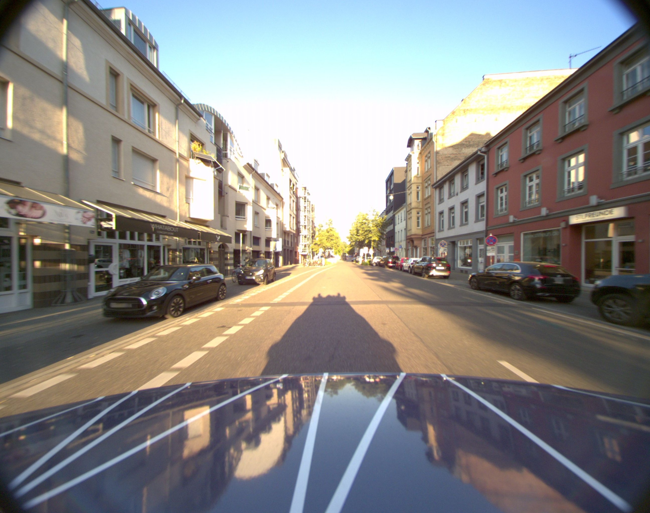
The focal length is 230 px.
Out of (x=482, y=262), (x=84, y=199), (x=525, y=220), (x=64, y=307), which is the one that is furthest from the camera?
(x=482, y=262)

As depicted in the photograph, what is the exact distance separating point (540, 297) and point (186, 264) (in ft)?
64.4

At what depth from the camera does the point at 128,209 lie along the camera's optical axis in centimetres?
985

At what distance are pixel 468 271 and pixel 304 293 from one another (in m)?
16.0

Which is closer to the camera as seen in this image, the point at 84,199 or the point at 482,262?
the point at 84,199

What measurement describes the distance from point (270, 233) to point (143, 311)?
23.4 meters

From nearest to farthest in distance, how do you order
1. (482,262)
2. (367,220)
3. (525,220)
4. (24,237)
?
(24,237) → (525,220) → (482,262) → (367,220)

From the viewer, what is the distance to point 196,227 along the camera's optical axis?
46.2 ft

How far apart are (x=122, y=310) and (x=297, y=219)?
43388 millimetres

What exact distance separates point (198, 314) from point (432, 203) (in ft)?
90.0

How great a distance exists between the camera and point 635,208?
836 centimetres

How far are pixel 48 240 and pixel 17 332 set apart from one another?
3272 millimetres

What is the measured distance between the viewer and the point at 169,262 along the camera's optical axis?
40.3 feet

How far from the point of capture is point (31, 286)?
22.7 feet

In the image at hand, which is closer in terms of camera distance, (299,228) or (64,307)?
(64,307)

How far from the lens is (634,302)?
16.9ft

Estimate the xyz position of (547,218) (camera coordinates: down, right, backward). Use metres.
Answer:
(-2.11, 11.47, -11.86)

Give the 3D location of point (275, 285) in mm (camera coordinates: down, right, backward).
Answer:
(1642, -3213, -14390)

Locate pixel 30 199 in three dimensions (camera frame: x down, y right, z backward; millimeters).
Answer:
(-1751, -8689, -6708)

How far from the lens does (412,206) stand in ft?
102

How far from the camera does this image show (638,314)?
16.5 feet

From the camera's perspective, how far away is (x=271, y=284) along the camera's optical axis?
14.6 meters
